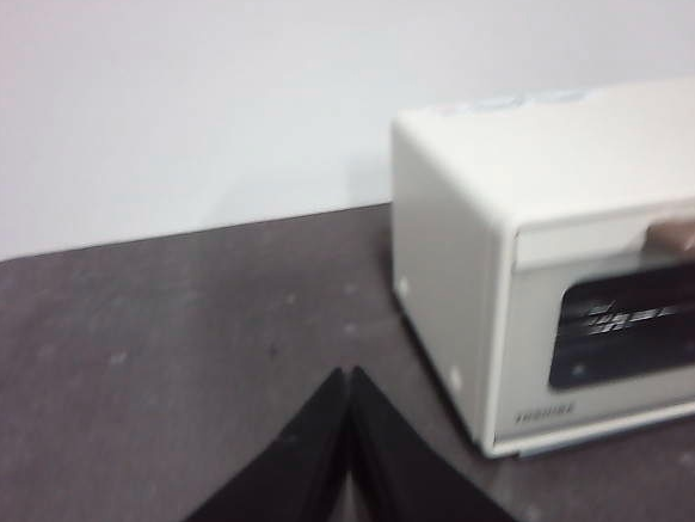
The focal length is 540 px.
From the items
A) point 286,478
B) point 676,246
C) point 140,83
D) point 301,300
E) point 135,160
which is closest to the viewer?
point 286,478

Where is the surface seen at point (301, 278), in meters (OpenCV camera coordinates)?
(-0.052, 0.020, 0.615)

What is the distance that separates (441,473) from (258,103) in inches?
25.13

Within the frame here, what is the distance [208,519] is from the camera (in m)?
0.07

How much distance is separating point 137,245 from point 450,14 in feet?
1.60

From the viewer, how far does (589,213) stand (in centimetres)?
27.5

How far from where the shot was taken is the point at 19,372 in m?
0.51

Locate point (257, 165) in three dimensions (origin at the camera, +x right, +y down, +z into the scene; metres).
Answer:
(-0.117, -0.124, 0.703)

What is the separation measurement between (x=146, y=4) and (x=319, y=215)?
325 millimetres

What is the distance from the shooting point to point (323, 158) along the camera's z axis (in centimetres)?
71.8

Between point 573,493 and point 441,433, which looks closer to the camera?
point 573,493

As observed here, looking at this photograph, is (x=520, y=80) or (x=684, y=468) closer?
(x=684, y=468)

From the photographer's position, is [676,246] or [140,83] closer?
[676,246]

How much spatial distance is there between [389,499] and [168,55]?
63.7 centimetres

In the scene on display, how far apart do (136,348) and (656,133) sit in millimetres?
470

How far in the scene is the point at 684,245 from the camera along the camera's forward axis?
0.27 meters

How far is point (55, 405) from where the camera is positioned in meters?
0.47

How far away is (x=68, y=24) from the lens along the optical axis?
577 millimetres

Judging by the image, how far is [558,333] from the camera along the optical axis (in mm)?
317

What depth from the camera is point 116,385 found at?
0.48 meters

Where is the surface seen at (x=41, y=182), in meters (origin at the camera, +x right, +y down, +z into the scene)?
(-0.368, -0.095, 0.655)

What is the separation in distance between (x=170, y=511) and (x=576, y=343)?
0.940 ft

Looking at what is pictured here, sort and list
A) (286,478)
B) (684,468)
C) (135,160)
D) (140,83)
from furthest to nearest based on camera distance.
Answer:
(135,160) > (140,83) > (684,468) > (286,478)
